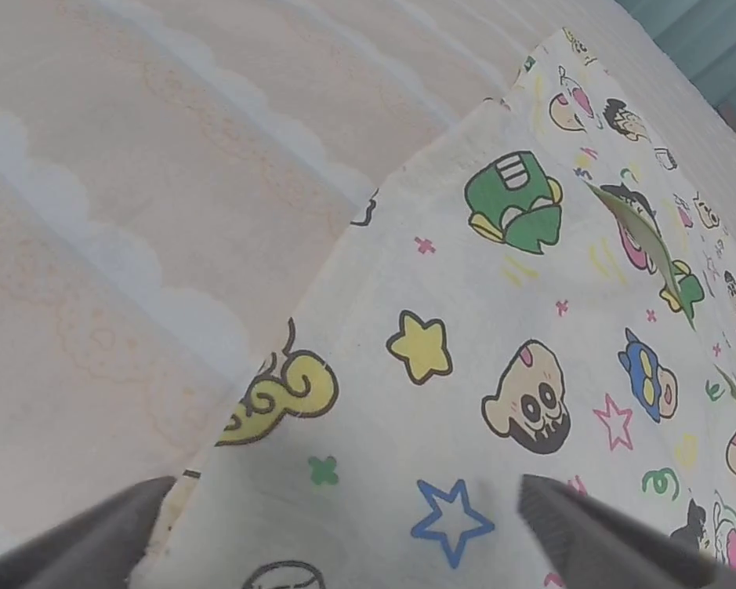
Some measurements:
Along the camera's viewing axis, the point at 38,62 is 0.10 m out.
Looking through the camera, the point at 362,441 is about 0.10 m away.
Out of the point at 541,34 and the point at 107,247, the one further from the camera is the point at 541,34.
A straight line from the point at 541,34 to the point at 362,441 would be 0.39 m long.
